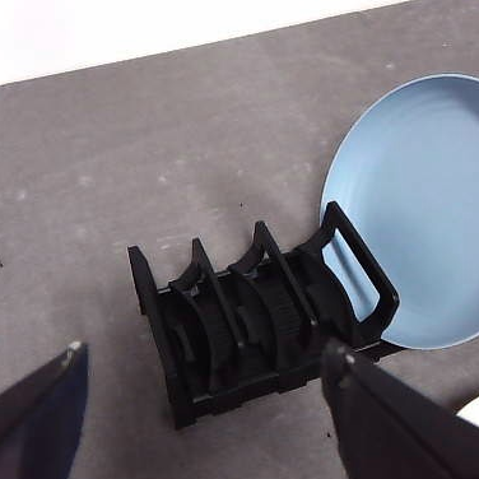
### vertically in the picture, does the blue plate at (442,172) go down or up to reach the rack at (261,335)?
Down.

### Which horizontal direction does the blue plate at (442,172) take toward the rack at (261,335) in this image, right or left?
Left.

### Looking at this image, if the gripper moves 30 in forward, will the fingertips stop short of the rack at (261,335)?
No.

